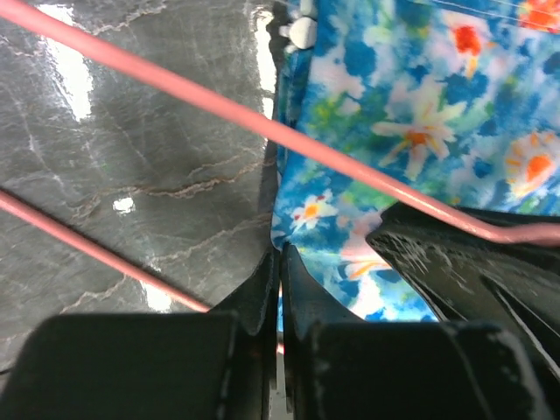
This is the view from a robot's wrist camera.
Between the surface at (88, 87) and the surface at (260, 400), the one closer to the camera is the surface at (260, 400).
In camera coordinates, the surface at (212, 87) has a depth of 4in.
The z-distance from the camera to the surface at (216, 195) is 5in.
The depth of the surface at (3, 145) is 4in.
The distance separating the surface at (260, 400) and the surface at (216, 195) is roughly 3in.
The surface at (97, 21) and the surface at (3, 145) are 2in apart.
